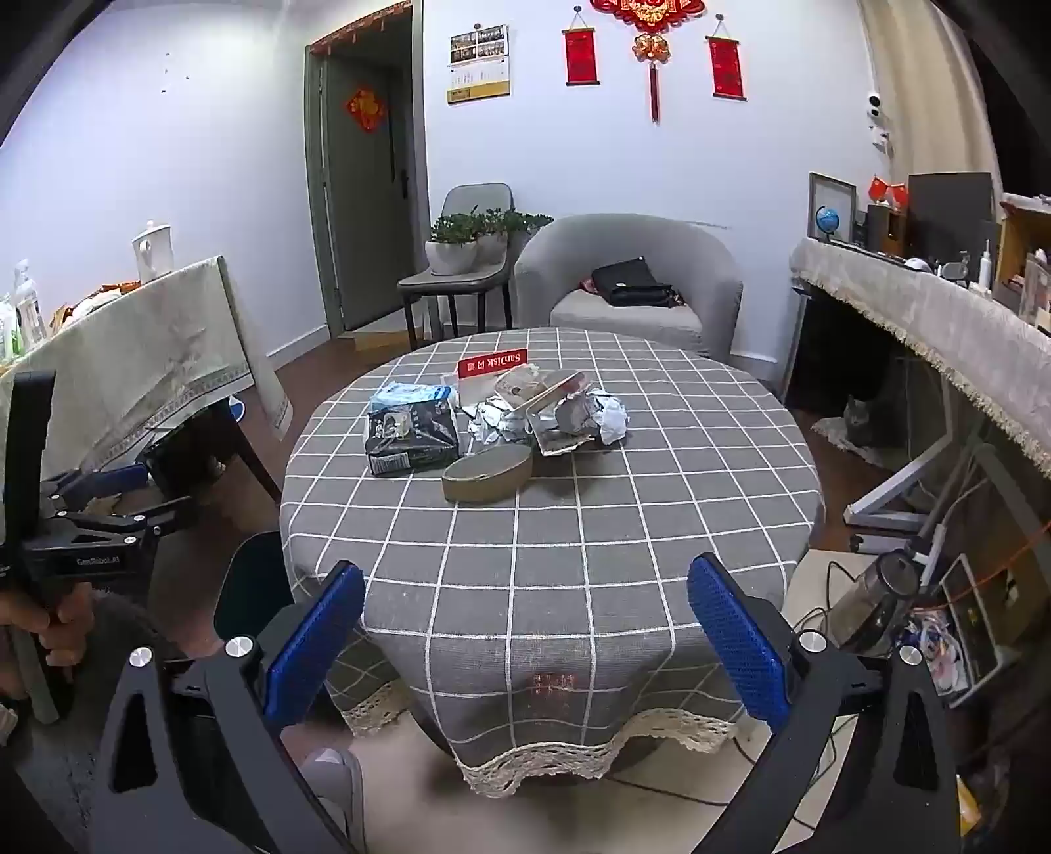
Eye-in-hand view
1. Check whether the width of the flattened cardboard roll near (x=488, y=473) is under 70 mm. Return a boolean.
True
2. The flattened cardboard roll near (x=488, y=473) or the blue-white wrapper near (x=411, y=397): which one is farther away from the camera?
The blue-white wrapper lies farther out.
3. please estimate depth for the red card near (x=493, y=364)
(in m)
0.377 m.
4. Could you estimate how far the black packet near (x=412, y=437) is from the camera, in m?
Maybe 0.296 m.
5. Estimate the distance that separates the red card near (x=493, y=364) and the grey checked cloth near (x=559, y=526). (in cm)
Roughly 18.8 cm.
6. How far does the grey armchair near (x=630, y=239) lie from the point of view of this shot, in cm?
Somewhere near 145.8 cm.
